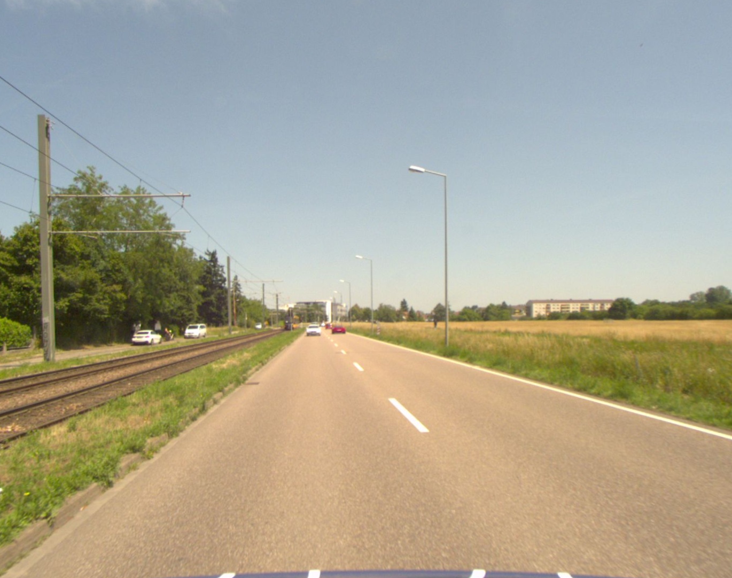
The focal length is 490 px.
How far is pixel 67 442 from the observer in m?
6.40

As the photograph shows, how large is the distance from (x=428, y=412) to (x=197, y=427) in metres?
4.09

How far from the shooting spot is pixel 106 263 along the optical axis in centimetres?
3951

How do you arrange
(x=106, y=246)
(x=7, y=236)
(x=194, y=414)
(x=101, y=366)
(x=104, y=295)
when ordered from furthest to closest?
1. (x=106, y=246)
2. (x=104, y=295)
3. (x=7, y=236)
4. (x=101, y=366)
5. (x=194, y=414)

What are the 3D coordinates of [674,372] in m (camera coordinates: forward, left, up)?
(10.82, -6.36, -1.79)

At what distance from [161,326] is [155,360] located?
36.6m

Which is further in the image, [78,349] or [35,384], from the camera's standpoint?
[78,349]

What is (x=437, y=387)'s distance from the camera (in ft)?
39.7

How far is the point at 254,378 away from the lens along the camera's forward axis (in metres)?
14.7

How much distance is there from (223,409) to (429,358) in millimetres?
12895

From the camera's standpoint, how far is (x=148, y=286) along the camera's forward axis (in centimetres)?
4456

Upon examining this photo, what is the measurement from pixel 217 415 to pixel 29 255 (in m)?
32.2

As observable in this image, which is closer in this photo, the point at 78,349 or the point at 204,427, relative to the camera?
the point at 204,427

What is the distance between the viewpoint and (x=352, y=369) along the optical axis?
55.1 feet

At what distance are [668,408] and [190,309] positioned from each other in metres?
65.6

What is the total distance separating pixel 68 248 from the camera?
34125 millimetres

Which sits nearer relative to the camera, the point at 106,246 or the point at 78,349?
the point at 78,349

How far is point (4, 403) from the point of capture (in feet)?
37.3

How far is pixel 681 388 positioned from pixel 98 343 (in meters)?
42.1

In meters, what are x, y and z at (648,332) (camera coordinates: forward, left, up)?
(32.37, -17.42, -2.86)

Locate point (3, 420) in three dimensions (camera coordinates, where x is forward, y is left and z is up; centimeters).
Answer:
(894, 735, -265)

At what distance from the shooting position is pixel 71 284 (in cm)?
3314

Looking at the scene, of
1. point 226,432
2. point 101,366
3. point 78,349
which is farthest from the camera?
point 78,349
